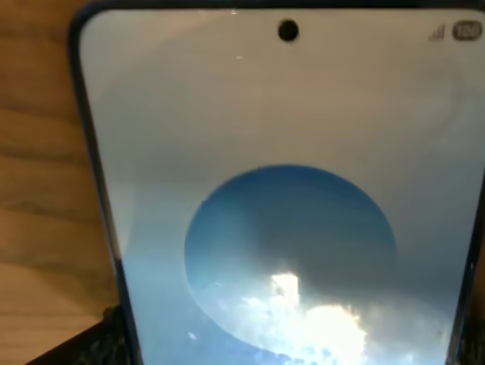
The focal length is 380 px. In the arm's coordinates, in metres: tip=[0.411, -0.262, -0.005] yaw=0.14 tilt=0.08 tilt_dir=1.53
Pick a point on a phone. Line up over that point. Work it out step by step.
Phone: pixel (293, 116)
Going straight down, the gripper lands at: (294, 340)
Error right in the picture ≈ 0.000 m
Error up in the picture ≈ 0.056 m
Picture right, in the arm's axes = (cos(yaw), sin(yaw)) = (cos(0.14), sin(0.14)) = (0.990, 0.140)
Picture up, in the arm's axes = (-sin(yaw), cos(yaw)) = (-0.140, 0.990)
Move = error right × picture right + error up × picture up = 0.000 × (0.990, 0.140) + 0.056 × (-0.140, 0.990) = (-0.008, 0.055) m
Target = tip + move = (0.411, -0.262) + (-0.008, 0.055) = (0.403, -0.207) m
Distance to move = √((-0.008)² + 0.055²) = 0.056 m
Lined up already (within 0.02 m)? 0.056 ≥ 0.02, so no
